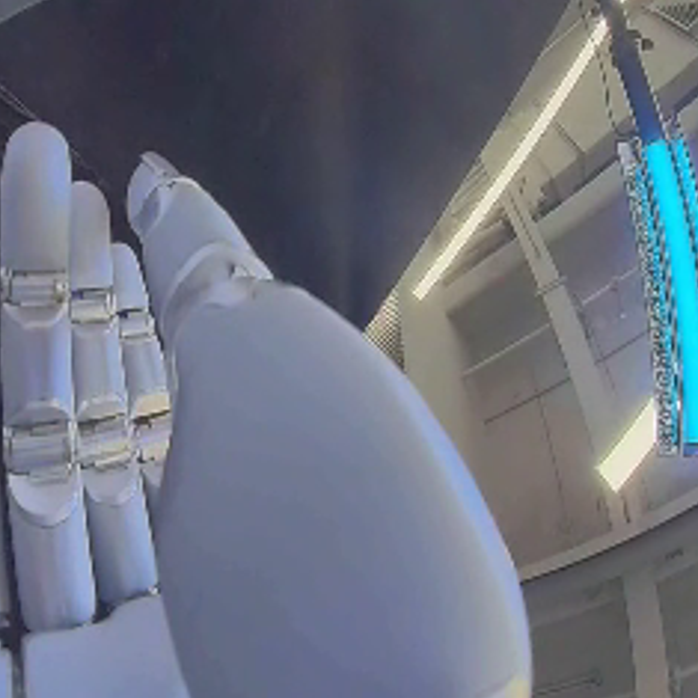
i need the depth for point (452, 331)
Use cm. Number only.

323.5

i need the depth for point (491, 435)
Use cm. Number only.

276.2

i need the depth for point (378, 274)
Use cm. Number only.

150.2

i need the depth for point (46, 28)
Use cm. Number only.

65.3

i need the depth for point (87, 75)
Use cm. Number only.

76.8

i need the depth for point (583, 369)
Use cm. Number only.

219.4

